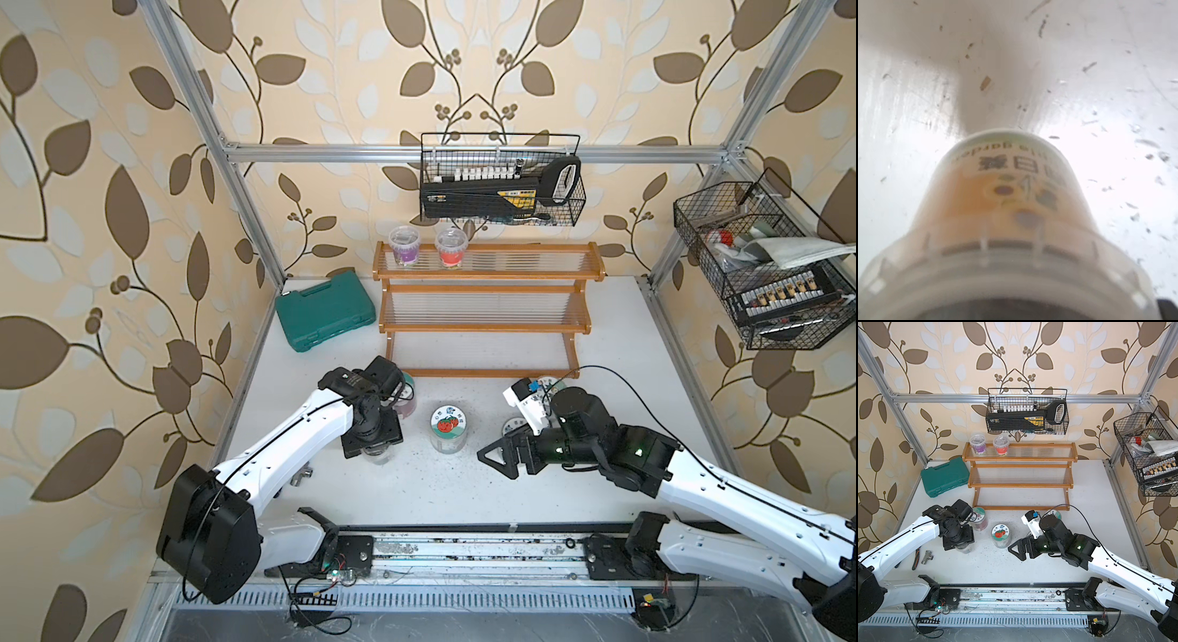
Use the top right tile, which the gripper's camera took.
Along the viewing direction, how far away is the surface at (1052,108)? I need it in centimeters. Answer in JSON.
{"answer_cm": 16.9}

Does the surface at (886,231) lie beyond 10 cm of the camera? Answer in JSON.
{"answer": true}

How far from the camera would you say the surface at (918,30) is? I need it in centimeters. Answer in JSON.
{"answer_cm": 14.8}

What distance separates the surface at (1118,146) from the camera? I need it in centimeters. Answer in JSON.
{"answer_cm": 18.0}

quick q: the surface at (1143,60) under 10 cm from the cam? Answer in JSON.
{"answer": false}

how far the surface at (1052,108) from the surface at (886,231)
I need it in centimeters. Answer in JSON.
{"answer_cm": 10.0}

